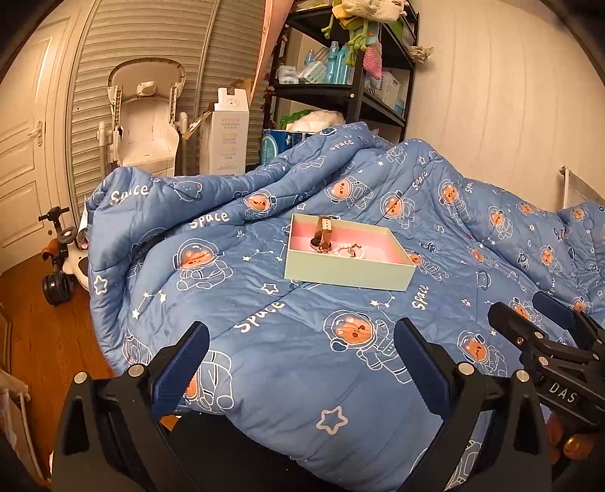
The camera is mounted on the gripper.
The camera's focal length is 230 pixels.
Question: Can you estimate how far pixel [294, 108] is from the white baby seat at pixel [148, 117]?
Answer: 1.278 m

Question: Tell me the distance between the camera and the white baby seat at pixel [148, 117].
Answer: 0.946 m

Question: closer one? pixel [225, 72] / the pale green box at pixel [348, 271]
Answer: The pale green box at pixel [348, 271]

